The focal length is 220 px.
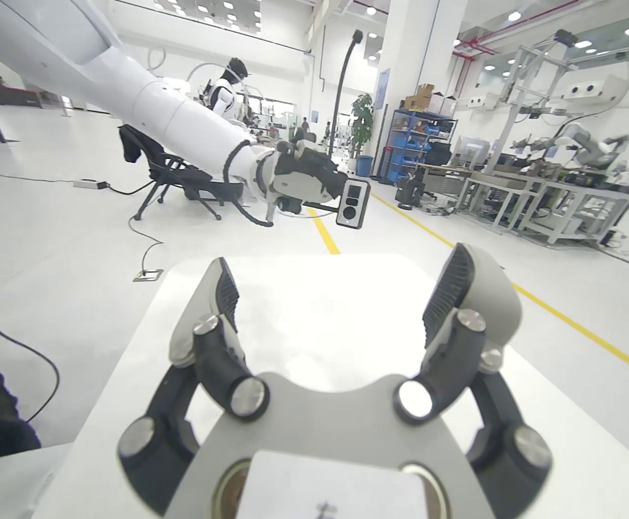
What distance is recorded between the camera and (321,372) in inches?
11.90

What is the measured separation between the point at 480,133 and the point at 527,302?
4.33m

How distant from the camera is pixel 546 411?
309 millimetres

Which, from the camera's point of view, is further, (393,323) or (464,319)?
(393,323)

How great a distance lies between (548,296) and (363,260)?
2.23 metres

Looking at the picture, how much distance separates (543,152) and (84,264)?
5.10 m

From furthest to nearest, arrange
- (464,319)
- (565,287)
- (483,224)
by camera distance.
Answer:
1. (483,224)
2. (565,287)
3. (464,319)

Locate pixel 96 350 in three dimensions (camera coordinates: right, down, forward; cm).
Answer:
(-103.4, 47.1, 95.4)

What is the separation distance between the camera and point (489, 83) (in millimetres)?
5450

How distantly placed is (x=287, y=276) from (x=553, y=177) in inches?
157.11

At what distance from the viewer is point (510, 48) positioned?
202.08 inches

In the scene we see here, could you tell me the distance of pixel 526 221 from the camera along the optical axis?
3.16 metres

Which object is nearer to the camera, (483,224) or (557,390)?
(557,390)

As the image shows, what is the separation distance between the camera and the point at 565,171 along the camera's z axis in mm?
2839

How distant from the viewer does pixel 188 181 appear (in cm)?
226.5

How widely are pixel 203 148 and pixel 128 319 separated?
128.6cm

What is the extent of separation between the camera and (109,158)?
11.514 ft

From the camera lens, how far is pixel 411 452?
4.7 centimetres

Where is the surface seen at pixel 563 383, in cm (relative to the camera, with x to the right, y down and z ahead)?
(122.1, 74.7, 115.8)

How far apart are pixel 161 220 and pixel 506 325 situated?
2629mm

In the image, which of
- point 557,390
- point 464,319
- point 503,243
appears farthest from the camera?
point 503,243

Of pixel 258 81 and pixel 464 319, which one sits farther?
pixel 258 81

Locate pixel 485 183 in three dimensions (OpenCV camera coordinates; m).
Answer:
(2.371, -0.930, 3.396)
